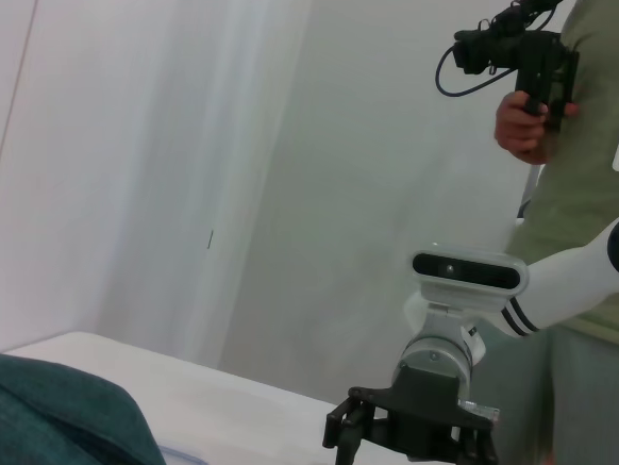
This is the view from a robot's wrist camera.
The distance between the lens and the spot at pixel (444,33) is 166 cm.
From the lens, the spot at pixel (310,62) is about 168 cm away.
The spot at pixel (195,217) is at a depth of 123 cm.
The spot at pixel (295,127) sits 169 cm from the camera.
The Euclidean distance from the spot at pixel (444,33) to the spot at pixel (195,217) measures 86 cm.
Along the camera's viewing axis, the spot at pixel (431,143) is 169 cm out.
